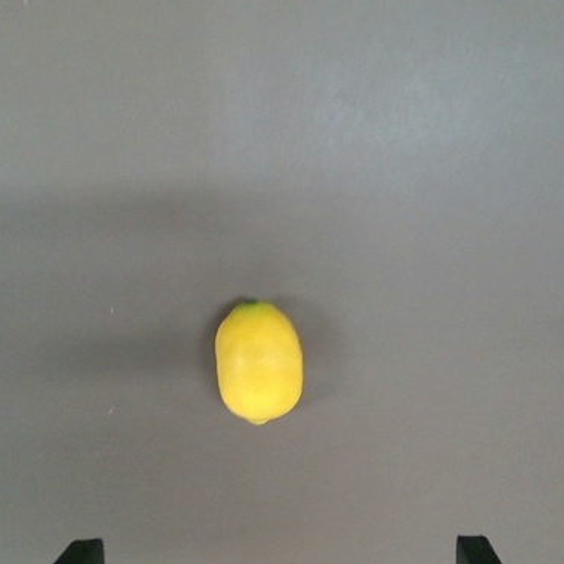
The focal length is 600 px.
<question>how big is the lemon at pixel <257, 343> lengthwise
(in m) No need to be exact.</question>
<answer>0.09 m</answer>
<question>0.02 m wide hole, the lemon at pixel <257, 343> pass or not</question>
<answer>no</answer>
